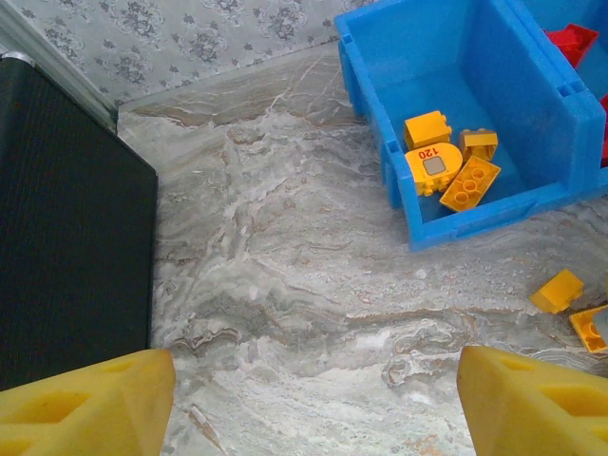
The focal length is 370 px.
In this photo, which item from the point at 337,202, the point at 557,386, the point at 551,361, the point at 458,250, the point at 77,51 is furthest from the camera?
the point at 77,51

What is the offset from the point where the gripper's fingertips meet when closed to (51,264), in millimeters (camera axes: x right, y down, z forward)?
(-205, -6, 200)

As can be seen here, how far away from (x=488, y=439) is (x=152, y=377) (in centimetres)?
7.4

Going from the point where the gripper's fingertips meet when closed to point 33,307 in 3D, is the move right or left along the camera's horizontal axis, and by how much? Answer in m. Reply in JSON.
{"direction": "left", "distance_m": 0.203}

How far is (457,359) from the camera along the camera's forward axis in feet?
1.116

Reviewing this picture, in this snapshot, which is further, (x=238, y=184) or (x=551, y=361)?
(x=238, y=184)

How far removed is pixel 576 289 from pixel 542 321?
0.140ft

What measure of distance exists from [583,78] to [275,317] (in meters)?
0.437

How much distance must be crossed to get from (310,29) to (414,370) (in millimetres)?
459

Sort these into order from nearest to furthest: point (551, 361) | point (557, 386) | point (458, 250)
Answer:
point (557, 386) → point (551, 361) → point (458, 250)

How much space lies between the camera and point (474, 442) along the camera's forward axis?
85mm

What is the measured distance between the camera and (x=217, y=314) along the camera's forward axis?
40.6 centimetres

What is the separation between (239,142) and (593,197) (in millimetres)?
393

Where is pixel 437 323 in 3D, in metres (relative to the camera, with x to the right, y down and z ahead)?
(0.123, 0.091, 0.356)

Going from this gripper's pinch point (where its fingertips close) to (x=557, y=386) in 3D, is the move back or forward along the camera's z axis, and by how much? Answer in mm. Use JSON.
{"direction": "back", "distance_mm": 24}

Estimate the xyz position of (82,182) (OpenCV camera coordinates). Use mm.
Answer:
(-210, -42, 342)

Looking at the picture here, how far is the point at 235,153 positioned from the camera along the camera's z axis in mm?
484

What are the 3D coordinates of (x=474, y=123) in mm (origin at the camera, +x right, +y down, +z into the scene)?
(189, -119, 423)

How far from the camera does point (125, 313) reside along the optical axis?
0.371m

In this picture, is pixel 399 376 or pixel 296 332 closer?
pixel 399 376

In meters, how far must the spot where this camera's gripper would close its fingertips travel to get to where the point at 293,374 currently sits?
0.294

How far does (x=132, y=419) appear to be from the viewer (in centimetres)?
7.4

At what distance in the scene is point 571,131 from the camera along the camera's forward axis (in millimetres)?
296

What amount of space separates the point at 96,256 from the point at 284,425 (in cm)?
23.7

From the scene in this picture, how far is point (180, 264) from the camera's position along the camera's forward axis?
0.439 m

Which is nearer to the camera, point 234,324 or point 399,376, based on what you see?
point 399,376

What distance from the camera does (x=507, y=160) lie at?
40.0 cm
